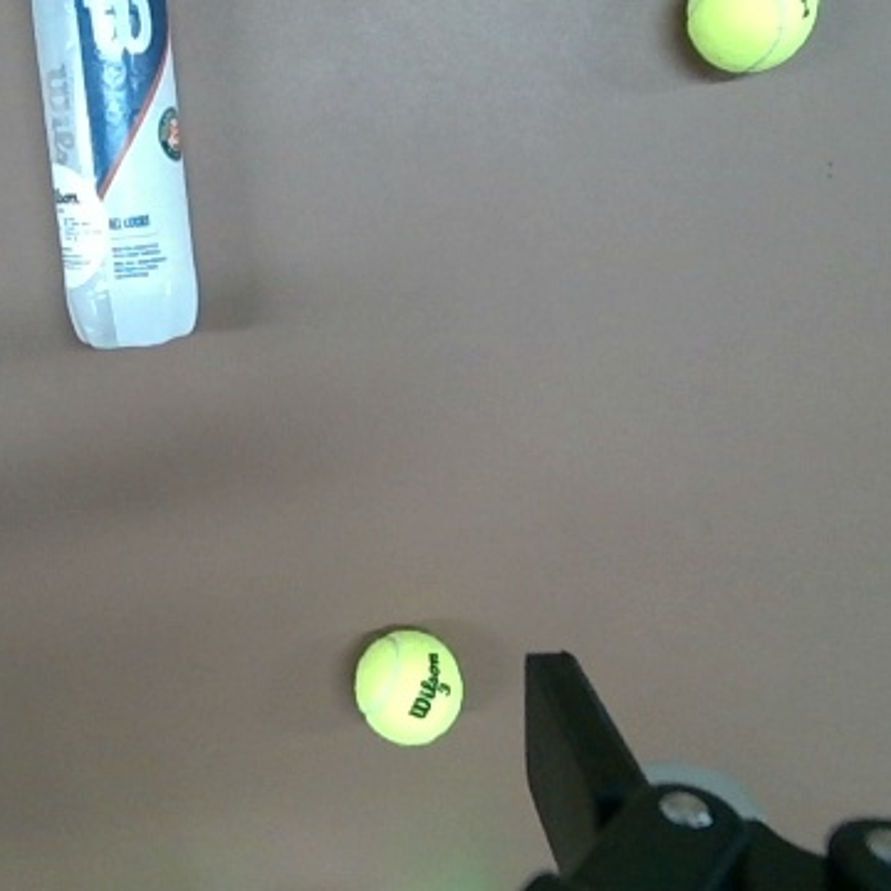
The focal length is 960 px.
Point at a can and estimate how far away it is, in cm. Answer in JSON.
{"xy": [100, 8], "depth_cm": 48.8}
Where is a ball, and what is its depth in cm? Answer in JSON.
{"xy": [756, 1], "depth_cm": 50.2}
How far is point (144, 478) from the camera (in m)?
0.616
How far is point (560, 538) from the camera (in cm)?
62.2
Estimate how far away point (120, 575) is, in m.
0.628
